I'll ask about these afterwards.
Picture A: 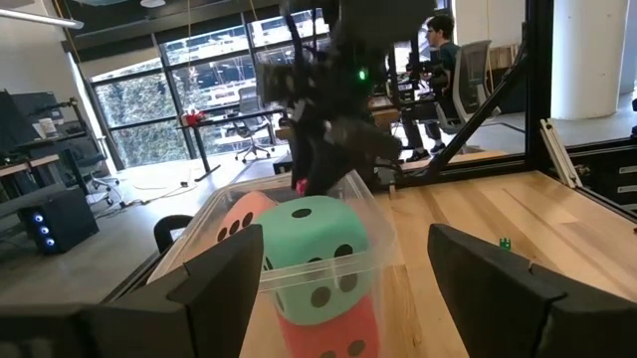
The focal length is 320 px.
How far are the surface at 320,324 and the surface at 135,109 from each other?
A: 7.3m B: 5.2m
B
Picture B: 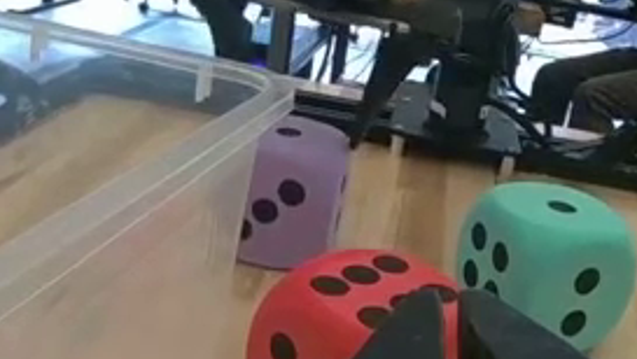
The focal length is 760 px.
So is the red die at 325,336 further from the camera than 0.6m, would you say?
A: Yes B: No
B
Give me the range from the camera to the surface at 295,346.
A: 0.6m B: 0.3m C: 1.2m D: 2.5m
B
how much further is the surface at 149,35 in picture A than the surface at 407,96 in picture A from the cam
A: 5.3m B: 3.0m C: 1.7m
C
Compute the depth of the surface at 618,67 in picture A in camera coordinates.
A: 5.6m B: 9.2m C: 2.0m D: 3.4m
D
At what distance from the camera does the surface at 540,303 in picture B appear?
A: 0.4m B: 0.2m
A
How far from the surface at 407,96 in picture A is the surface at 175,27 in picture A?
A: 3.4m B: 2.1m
A
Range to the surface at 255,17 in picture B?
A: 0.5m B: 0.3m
A
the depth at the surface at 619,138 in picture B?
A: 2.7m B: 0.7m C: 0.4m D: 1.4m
B
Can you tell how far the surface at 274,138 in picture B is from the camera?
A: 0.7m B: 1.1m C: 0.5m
C
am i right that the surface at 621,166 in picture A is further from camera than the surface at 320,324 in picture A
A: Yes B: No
A
